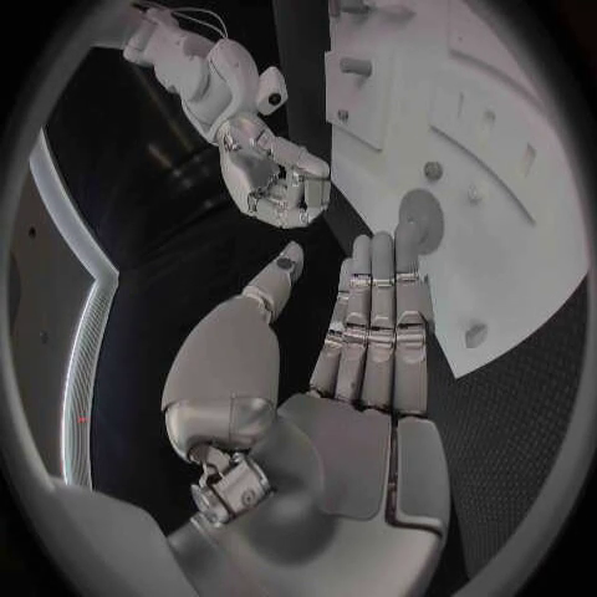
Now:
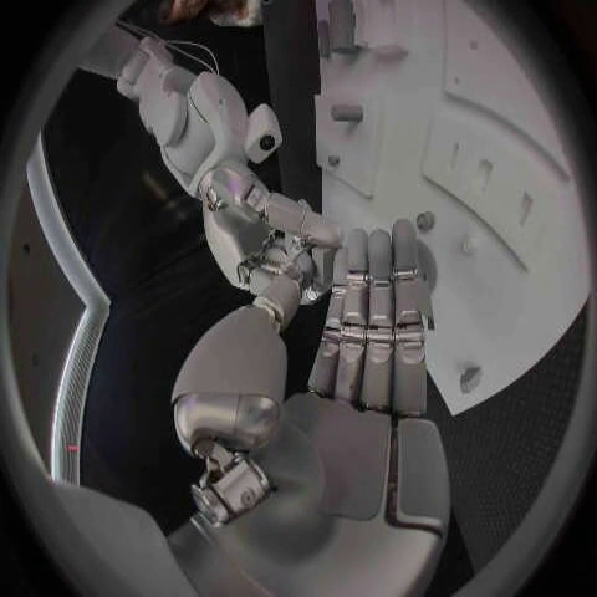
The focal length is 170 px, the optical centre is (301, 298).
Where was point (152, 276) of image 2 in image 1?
[160, 244]
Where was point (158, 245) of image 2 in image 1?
[166, 212]
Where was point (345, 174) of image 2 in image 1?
[354, 128]
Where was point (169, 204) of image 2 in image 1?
[175, 172]
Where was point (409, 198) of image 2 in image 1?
[417, 149]
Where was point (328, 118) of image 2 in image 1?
[338, 73]
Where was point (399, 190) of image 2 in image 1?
[408, 142]
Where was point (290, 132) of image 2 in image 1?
[299, 91]
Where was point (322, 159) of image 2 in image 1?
[332, 114]
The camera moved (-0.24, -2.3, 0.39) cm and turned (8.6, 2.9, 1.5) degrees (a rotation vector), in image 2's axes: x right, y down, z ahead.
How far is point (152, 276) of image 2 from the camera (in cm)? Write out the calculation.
In image 1: (160, 244)
Lens distortion: too large to triangulate
Depth ≈ 110.5 cm
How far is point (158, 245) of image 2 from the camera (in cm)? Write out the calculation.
In image 1: (166, 212)
Lens distortion: too large to triangulate
Depth ≈ 100.8 cm
